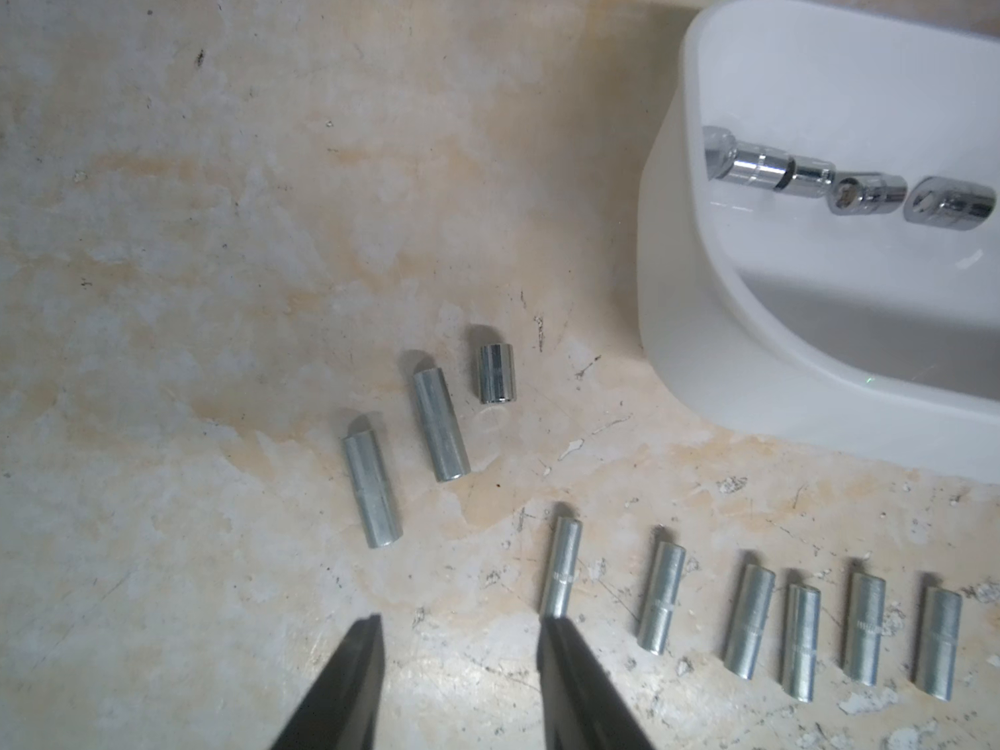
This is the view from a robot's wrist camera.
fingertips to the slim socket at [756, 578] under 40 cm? Yes.
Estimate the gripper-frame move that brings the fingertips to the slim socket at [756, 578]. Right by 13.3 cm, then down by 8.1 cm, then forward by 8.6 cm.
